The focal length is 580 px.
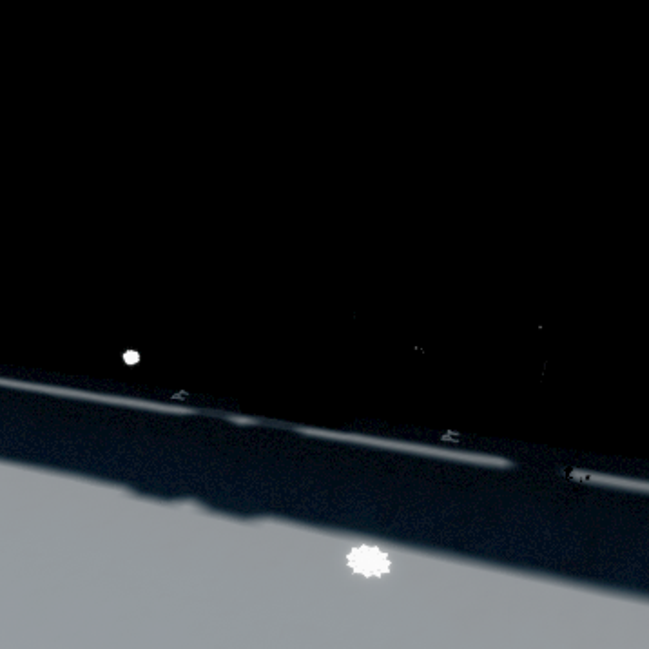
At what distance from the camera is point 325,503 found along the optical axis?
13.9ft

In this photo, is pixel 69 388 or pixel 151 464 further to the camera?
pixel 69 388

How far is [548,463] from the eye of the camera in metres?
4.83

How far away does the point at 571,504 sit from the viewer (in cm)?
439

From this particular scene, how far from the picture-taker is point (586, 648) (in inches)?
128

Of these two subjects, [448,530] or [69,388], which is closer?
[448,530]

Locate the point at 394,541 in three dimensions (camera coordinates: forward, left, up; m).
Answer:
(3.93, -0.47, -1.52)

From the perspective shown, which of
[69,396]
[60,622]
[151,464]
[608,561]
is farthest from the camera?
[69,396]

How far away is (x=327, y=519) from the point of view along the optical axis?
13.4 feet

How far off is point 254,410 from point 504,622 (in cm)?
275

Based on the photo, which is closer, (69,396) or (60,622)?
(60,622)

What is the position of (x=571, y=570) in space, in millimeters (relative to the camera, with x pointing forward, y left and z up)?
(3792, -1563, -1611)

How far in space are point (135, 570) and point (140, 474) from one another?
104 centimetres

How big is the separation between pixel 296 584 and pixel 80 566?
4.77ft

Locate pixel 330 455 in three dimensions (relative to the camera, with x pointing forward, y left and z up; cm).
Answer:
(478, -3, -113)

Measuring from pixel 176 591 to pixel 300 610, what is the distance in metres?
0.79

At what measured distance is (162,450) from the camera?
473 cm

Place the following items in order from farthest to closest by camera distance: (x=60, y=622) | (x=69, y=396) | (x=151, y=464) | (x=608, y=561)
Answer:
(x=69, y=396), (x=151, y=464), (x=608, y=561), (x=60, y=622)

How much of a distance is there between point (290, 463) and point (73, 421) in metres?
2.13

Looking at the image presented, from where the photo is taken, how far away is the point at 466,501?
4354 mm

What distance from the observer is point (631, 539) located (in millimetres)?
4089

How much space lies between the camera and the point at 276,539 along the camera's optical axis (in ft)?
12.7

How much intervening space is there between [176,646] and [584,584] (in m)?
2.55
